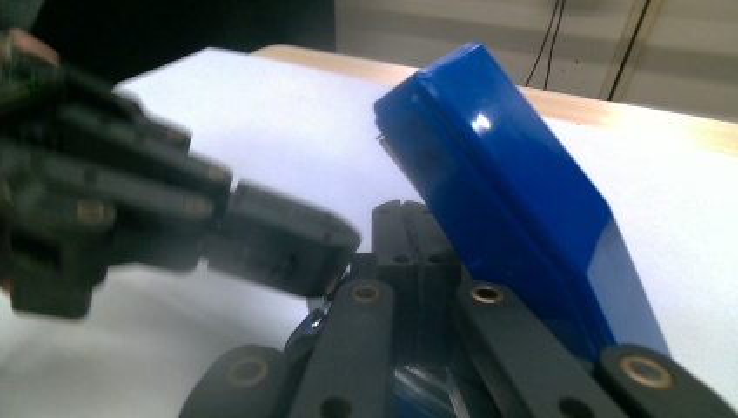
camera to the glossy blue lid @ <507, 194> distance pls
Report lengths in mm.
64
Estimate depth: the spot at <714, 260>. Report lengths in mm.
168
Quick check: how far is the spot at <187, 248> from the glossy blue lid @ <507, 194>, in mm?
78
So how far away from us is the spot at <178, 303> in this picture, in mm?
166
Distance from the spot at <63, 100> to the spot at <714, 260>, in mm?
259
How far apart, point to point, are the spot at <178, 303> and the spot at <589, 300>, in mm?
161
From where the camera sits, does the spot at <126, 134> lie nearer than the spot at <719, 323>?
Yes.
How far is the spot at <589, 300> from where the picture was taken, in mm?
63
